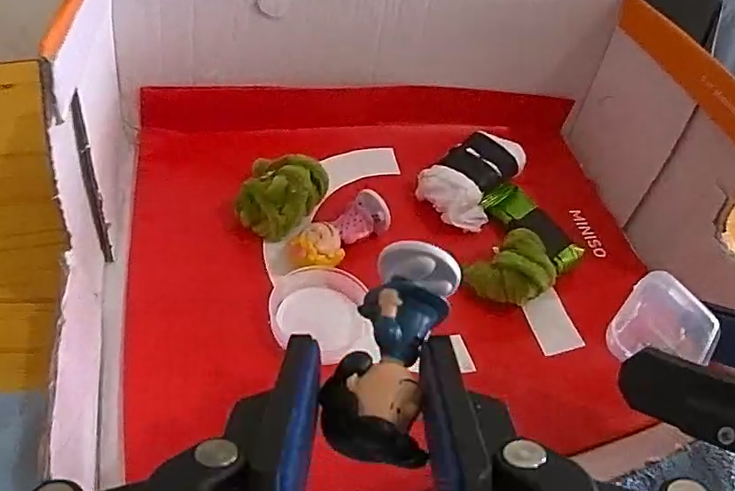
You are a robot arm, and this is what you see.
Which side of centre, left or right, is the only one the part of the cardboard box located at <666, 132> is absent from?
left
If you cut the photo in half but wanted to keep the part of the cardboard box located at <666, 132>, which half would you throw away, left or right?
left
